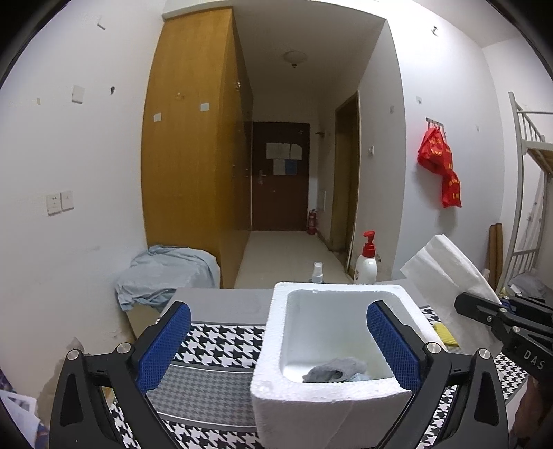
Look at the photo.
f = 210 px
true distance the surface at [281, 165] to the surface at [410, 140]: 2.74 m
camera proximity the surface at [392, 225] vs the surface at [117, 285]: The surface at [117, 285]
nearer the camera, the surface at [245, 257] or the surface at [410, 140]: The surface at [410, 140]
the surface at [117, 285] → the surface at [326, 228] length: 2.82 m
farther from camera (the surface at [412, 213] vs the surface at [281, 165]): The surface at [281, 165]
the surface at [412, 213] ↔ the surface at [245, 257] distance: 2.03 m
